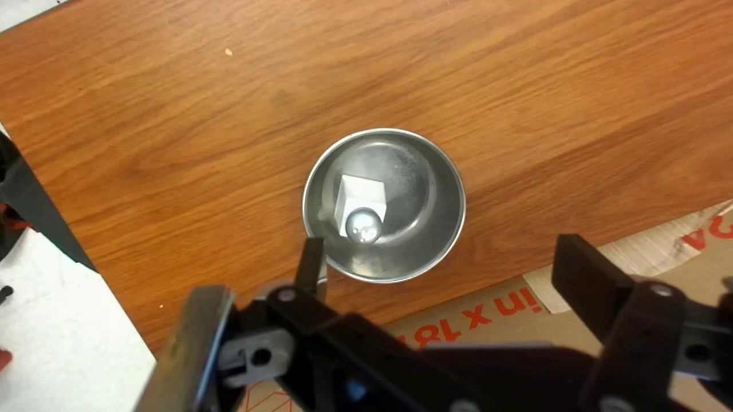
I'd like the distance from the camera to the bottle @ (360, 196). In centimeters, please. Tell me briefly.
Answer:
29.6 centimetres, roughly.
Could you estimate how far the table @ (172, 103) is from the camera (centimeters)? Tell me briefly.
Answer:
Roughly 32.6 centimetres.
From where this photo was taken, how far away is the cardboard @ (498, 326) (centimeters)? Tell me briefly.
Answer:
The cardboard @ (498, 326) sits about 34.9 centimetres away.
